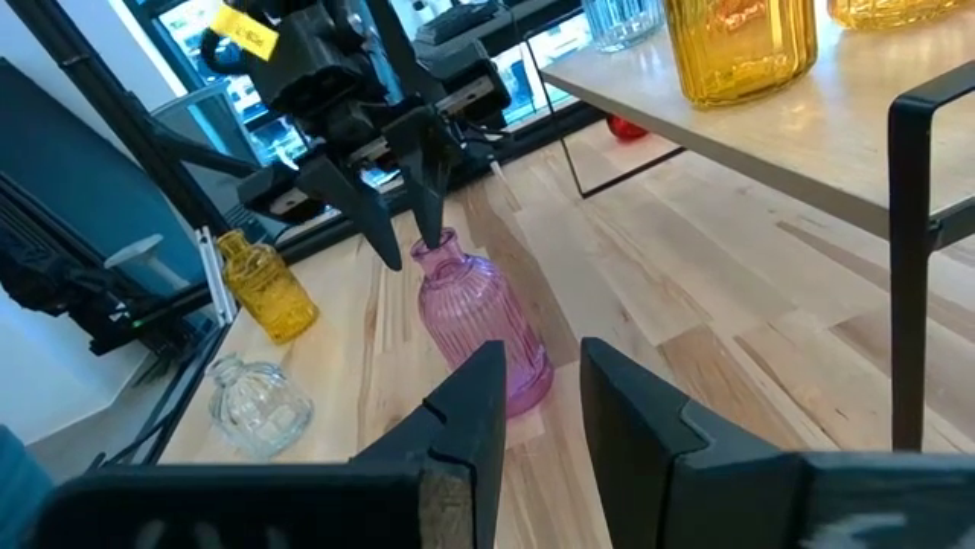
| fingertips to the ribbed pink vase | 184 mm |
